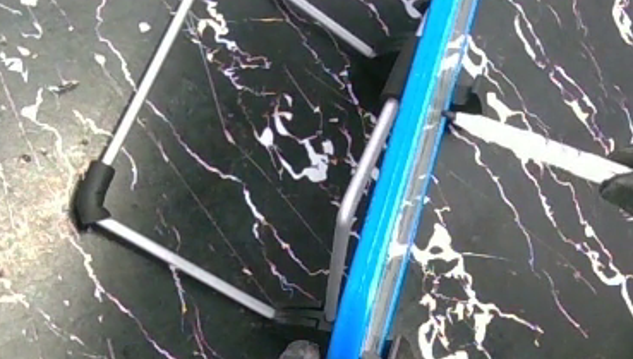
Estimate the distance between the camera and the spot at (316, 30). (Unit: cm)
39
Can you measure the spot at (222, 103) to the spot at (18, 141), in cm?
9
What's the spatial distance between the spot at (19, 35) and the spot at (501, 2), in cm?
28
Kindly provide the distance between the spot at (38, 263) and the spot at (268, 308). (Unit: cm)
10
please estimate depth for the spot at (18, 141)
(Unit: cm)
31
